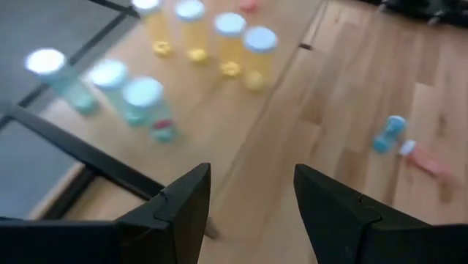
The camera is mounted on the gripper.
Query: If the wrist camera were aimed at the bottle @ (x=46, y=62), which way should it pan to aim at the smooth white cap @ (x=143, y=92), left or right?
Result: right
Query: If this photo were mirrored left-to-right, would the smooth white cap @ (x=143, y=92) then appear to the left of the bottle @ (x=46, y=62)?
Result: yes
